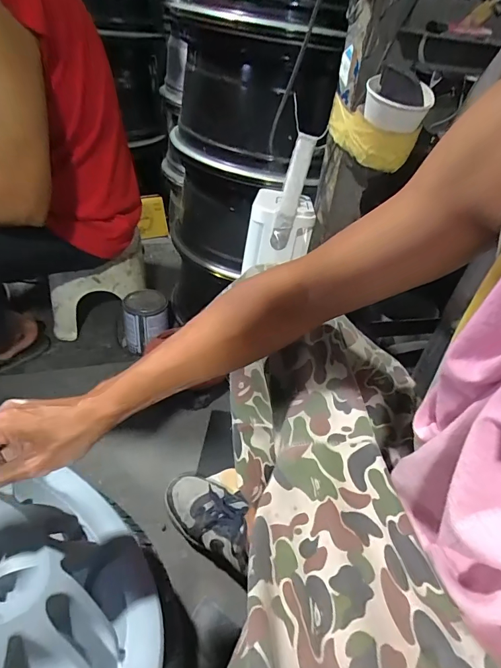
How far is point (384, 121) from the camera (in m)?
0.49
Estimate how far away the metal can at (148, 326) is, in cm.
99.9
